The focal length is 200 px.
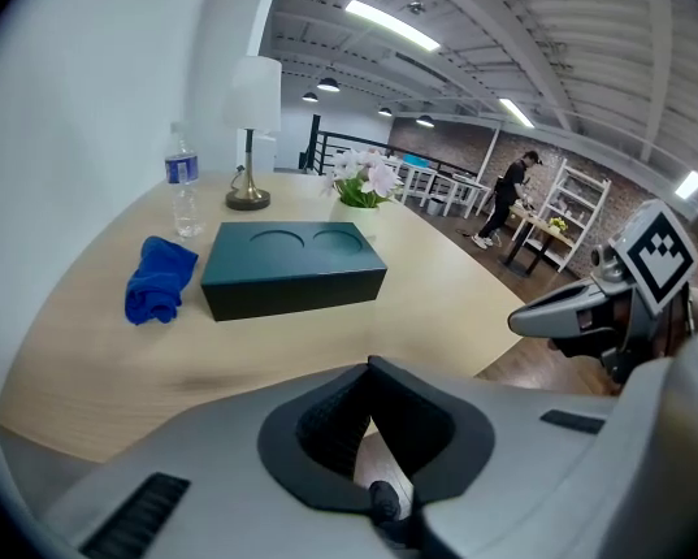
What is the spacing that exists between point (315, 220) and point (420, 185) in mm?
4180

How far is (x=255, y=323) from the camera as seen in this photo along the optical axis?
25.1cm

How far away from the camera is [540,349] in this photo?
119.3 centimetres

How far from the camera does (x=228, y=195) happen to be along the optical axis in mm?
489

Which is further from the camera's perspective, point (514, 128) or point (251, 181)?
point (514, 128)

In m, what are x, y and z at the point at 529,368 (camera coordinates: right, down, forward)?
(1.301, 0.693, 1.054)

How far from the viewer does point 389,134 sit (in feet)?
17.537

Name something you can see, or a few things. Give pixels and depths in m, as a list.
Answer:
- tray [294, 267]: 0.248 m

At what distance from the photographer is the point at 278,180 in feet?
2.437

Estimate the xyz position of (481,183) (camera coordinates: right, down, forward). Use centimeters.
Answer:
(333.2, -238.1, 396.4)

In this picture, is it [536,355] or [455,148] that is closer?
[536,355]

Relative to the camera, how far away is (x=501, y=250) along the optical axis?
2649mm

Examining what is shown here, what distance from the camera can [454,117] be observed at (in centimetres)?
397.6

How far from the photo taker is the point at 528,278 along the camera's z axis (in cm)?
209.0

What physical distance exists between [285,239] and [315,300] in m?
0.105

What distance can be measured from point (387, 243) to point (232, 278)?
14.68 inches

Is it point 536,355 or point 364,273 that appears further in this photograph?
point 536,355

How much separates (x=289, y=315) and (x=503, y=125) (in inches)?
236.64
